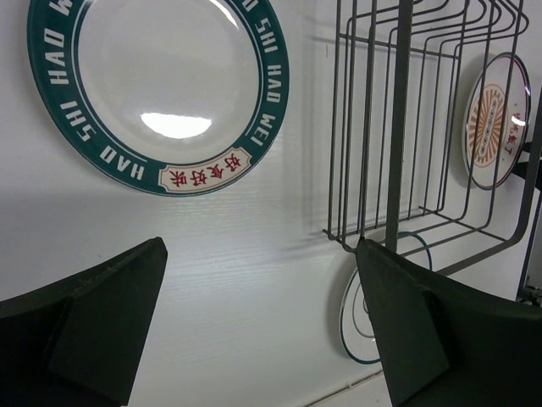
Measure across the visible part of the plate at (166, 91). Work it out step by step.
Real size ≈ 17.6 cm
Edge pixels: (42, 98), (287, 98)
Size in the image = 287 − 42 = 245 px
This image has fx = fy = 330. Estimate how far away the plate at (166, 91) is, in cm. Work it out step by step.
Depth = focal length × real size ÷ size in the image = 330 × 17.6 ÷ 245 = 23.7 cm
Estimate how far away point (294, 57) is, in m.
0.298
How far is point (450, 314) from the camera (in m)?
0.071
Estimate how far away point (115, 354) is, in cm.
10.0
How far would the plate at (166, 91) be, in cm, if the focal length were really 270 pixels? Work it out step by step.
Depth = focal length × real size ÷ size in the image = 270 × 17.6 ÷ 245 = 19.4 cm
